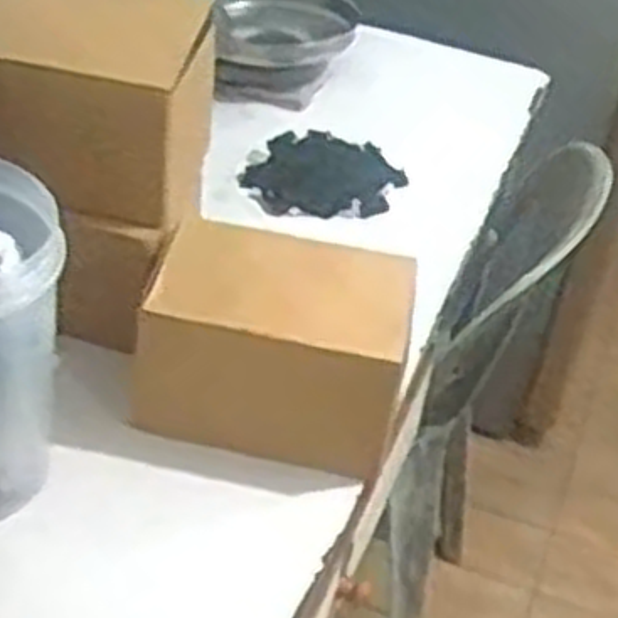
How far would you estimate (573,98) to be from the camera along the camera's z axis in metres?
1.73

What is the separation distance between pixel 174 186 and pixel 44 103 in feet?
0.40

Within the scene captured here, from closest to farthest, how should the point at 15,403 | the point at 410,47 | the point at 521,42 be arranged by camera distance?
1. the point at 15,403
2. the point at 410,47
3. the point at 521,42

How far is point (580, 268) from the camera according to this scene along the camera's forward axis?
6.203ft

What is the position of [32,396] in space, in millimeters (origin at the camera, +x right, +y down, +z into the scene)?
(-191, 61, 836)

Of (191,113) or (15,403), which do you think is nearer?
(15,403)

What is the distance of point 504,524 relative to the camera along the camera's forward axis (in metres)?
2.19

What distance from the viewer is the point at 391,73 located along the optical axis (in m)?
1.43

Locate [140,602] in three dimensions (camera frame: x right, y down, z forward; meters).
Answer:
(-0.123, 0.214, 0.880)

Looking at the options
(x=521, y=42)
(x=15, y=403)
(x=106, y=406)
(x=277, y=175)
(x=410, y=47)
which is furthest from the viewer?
(x=521, y=42)

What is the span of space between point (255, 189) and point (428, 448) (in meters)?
0.45

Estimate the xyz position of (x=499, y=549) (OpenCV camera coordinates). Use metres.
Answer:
(0.339, 0.430, 2.173)

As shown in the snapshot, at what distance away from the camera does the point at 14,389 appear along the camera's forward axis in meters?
0.82

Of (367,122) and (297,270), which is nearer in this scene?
(297,270)

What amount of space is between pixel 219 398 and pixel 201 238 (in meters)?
0.14

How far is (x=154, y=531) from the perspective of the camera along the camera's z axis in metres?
0.92

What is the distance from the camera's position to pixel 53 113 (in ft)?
3.07

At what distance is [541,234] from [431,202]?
1.113 feet

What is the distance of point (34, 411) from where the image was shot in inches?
33.21

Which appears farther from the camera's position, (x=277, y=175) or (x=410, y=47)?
(x=410, y=47)

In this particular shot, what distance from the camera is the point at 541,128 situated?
174.2cm

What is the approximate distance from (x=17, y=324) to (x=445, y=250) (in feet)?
1.96

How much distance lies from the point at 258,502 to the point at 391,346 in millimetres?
163
